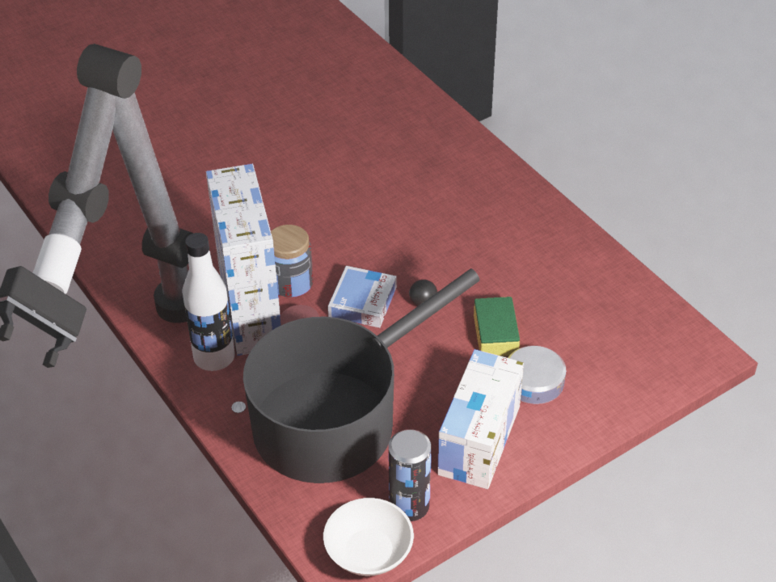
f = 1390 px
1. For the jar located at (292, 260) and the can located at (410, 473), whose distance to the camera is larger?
jar
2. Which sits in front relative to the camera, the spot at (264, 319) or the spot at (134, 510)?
spot at (264, 319)
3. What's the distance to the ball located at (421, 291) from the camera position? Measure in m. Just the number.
2.04
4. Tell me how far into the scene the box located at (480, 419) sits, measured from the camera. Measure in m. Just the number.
1.80
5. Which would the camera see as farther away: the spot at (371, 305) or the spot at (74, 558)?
spot at (74, 558)
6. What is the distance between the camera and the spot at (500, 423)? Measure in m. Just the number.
1.80
